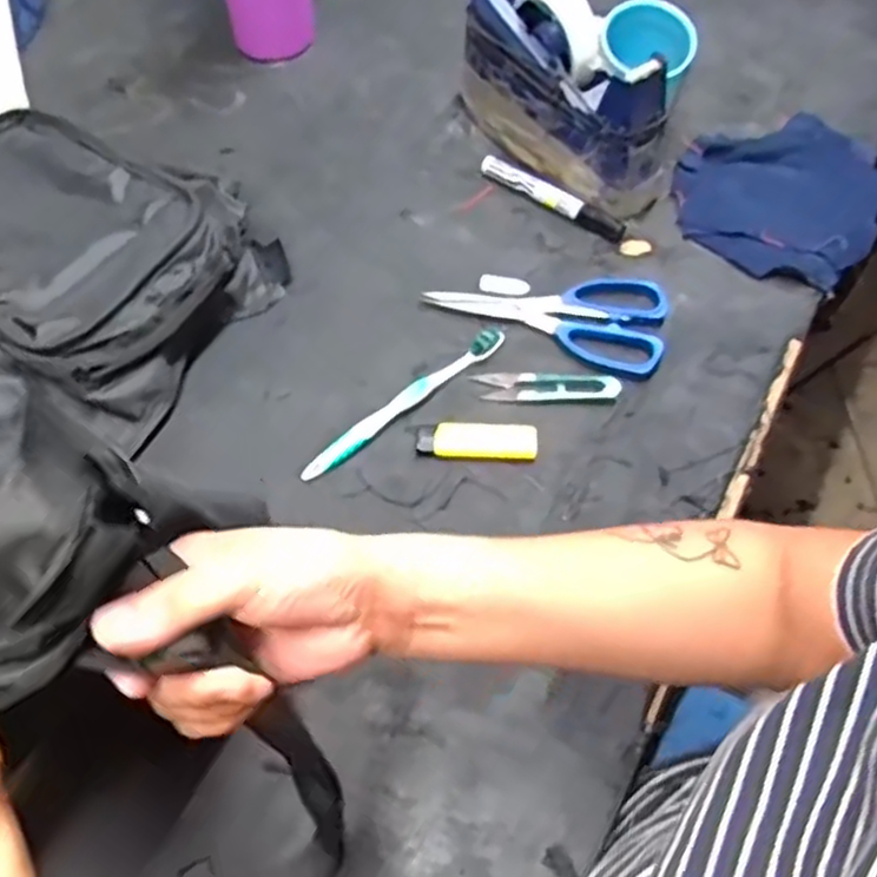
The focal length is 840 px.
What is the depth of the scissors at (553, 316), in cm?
63.1
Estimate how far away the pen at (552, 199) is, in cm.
68.6
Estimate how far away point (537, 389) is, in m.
0.595
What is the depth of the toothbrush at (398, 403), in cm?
59.3
